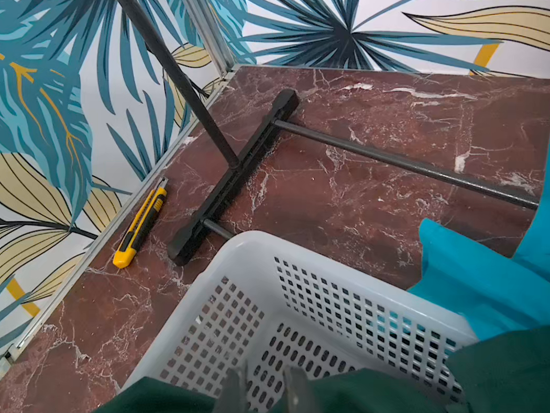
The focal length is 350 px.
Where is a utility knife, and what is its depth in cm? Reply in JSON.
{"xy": [140, 230], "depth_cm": 55.3}
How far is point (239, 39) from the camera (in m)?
0.756
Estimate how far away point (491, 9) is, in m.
0.468
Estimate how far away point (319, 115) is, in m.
0.586
